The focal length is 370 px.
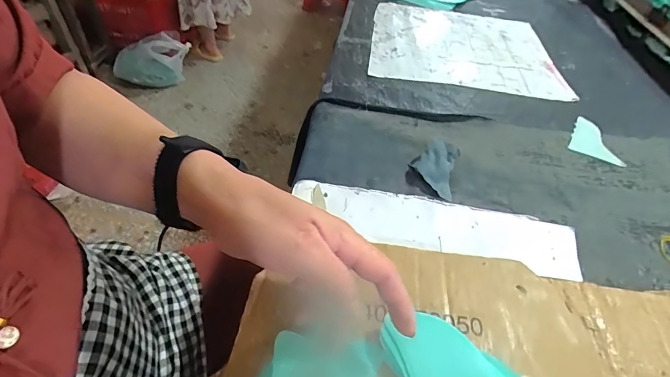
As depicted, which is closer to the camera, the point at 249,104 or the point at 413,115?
the point at 413,115

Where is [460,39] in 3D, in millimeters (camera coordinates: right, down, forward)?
(235, -280, 691)

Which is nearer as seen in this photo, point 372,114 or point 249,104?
point 372,114

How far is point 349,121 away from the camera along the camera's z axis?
48.7 cm

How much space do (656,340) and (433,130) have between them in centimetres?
30.8

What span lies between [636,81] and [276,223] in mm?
679

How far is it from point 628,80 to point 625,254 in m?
0.379

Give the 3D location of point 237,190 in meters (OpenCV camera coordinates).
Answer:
(-0.061, 0.001, 0.229)

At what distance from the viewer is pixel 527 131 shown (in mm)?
500

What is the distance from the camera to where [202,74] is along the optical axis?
181.0 cm

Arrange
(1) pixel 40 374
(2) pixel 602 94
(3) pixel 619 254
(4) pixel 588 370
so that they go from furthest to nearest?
1. (2) pixel 602 94
2. (3) pixel 619 254
3. (4) pixel 588 370
4. (1) pixel 40 374

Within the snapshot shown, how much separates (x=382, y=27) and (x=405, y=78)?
18.6 cm

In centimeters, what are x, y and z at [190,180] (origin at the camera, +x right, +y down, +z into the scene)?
(-9.5, -0.5, 24.1)

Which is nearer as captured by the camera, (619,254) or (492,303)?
(492,303)

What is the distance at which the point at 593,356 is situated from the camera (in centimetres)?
28.7

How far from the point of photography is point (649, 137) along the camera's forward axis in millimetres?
509

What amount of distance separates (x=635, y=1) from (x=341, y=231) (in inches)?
37.66

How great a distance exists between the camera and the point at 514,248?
0.376m

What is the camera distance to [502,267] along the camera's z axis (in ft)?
1.096

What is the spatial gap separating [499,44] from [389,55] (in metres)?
0.221

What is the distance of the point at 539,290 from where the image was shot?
0.322 m

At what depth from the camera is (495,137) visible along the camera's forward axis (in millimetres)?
486

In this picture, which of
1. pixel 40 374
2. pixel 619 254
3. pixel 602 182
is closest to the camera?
pixel 40 374
